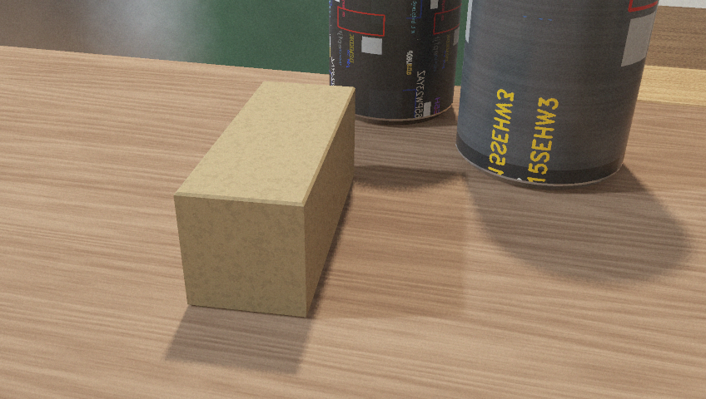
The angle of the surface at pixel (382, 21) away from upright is 0 deg.
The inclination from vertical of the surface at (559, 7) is 0 deg.
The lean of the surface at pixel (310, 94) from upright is 90 deg.
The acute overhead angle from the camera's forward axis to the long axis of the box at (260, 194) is 8 deg.
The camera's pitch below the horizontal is 29 deg.
